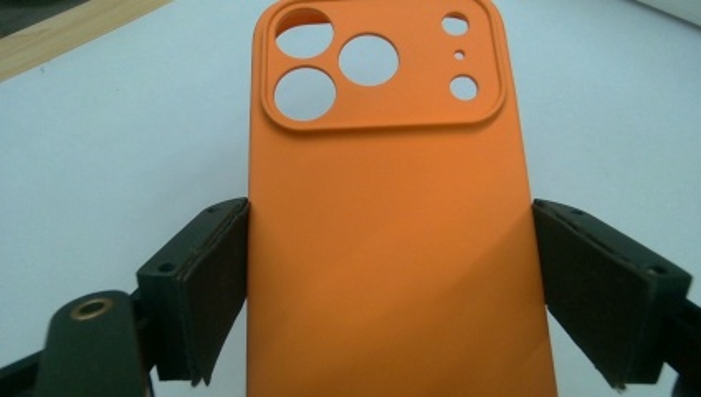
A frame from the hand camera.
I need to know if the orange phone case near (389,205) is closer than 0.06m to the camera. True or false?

False

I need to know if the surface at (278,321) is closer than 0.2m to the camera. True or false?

True

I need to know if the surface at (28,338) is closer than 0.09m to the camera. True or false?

False

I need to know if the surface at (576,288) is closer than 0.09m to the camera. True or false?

True

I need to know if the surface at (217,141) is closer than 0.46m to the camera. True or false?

True

